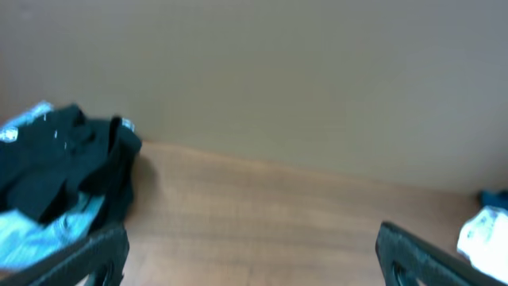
Is the black fabric @ <71, 153> beyond where the jaws end up after a 0.2 meters advance along their pointing direction? Yes.
how much to nudge the hand left or right for the black fabric @ <71, 153>
Report lengths in m. Number only. Count right as positive. -0.287
